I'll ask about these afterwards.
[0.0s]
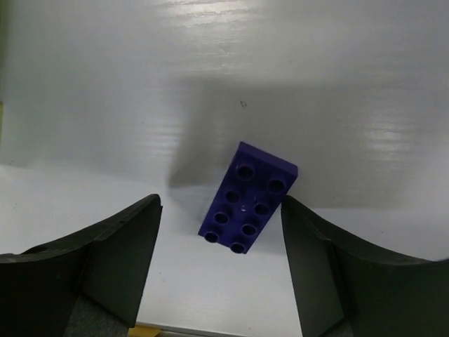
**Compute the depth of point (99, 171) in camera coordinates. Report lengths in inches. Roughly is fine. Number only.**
6

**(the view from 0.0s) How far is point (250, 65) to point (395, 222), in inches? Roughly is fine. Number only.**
4

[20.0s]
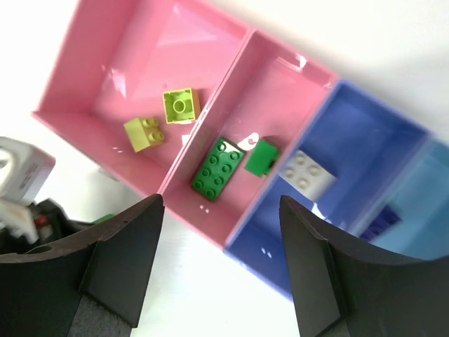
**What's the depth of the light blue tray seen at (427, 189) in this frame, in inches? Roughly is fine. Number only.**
10

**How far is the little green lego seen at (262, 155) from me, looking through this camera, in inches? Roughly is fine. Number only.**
10

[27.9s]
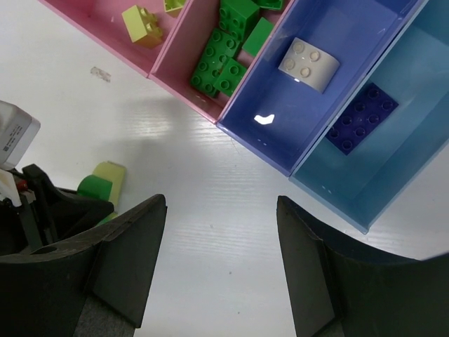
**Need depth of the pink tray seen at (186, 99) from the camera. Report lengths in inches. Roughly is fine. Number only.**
9

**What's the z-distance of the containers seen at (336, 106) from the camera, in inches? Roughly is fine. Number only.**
8

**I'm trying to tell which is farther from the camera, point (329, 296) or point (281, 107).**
point (281, 107)

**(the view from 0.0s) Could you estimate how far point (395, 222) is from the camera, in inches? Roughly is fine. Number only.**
6

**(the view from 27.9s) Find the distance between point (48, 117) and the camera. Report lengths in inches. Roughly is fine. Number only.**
14

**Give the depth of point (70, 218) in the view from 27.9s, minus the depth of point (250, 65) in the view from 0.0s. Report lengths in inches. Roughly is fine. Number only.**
6

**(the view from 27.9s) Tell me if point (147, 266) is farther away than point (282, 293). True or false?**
false

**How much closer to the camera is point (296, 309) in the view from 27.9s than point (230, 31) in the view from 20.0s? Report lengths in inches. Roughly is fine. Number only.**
6

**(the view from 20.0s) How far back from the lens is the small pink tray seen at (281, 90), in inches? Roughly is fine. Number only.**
11

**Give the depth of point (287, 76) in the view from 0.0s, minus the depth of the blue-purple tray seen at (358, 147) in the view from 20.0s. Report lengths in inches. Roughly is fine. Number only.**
-6

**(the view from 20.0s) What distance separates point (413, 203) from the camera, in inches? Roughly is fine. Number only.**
10

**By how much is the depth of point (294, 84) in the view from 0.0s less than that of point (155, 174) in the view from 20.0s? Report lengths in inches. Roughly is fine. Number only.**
7

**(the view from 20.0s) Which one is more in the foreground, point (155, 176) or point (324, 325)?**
point (324, 325)

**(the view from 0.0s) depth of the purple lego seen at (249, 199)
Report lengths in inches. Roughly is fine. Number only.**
5

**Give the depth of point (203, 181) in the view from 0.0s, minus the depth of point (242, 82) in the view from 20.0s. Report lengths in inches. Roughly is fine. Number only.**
-4

